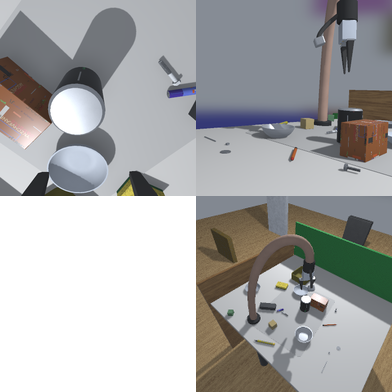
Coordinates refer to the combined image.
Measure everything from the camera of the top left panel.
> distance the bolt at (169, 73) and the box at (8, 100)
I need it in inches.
about 10.5 in
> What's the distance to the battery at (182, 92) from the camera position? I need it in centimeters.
about 31.1 cm
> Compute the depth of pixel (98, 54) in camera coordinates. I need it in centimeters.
about 29.4 cm
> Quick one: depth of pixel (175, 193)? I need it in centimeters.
about 42.6 cm
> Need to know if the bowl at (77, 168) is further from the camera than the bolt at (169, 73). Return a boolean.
true
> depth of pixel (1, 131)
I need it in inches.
about 9.9 in
